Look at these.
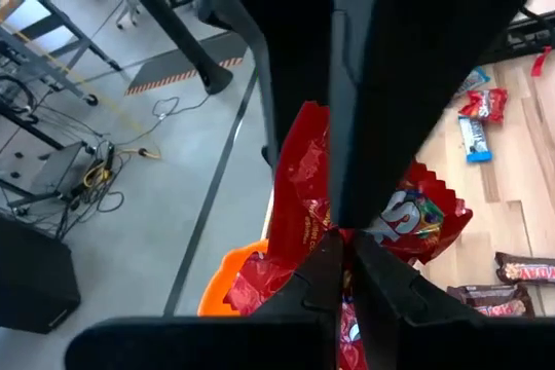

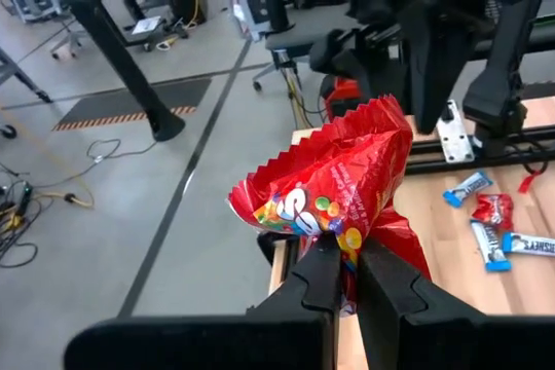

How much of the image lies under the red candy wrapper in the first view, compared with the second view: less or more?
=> more
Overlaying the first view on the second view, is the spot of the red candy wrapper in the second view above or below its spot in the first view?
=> below
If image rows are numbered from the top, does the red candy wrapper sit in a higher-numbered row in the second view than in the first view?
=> yes
